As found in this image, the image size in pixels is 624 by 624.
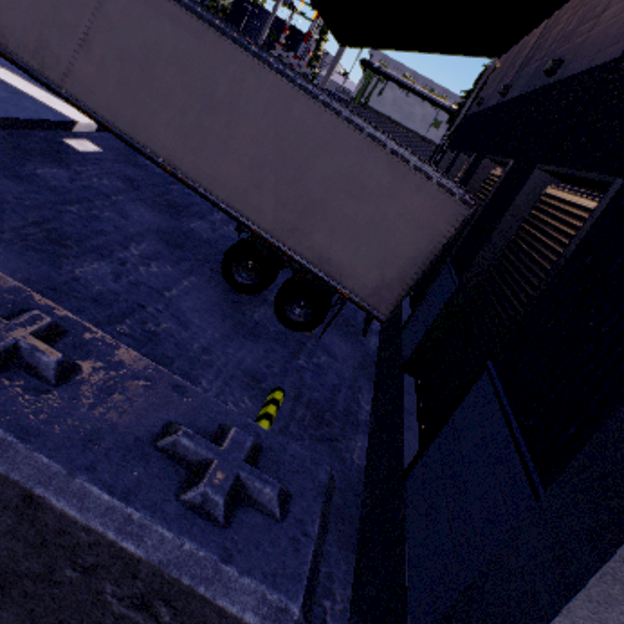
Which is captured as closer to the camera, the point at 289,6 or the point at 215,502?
the point at 215,502

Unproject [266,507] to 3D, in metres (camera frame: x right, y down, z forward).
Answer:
(-0.18, 0.74, 2.20)

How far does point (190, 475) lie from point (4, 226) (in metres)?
7.67

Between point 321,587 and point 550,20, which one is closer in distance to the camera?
point 321,587

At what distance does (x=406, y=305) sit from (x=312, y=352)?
2723mm

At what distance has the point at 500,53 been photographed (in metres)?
22.1

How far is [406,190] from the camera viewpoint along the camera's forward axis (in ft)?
33.7

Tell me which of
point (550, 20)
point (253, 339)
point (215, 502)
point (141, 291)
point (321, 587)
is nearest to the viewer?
point (215, 502)

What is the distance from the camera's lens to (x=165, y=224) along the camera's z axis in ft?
40.2

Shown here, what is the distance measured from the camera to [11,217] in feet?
28.5

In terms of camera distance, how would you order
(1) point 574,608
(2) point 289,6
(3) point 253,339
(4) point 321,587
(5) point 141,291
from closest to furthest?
1. (1) point 574,608
2. (4) point 321,587
3. (5) point 141,291
4. (3) point 253,339
5. (2) point 289,6

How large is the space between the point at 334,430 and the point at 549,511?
6086 millimetres

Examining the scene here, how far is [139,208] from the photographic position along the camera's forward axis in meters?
12.2

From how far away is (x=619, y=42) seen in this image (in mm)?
7551

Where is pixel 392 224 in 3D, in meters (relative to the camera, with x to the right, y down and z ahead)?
(1.42, -1.60, 10.48)

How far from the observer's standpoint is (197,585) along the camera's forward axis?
1.83 metres

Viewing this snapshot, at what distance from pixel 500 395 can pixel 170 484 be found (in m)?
3.45

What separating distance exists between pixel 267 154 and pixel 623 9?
5.82 meters

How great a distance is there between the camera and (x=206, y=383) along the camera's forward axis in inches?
315

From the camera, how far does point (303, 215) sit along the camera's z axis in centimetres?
1066

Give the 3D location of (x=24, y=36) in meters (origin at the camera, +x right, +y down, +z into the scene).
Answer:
(-5.42, -5.18, 10.43)

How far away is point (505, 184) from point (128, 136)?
683 cm

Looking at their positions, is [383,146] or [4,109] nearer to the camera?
[383,146]
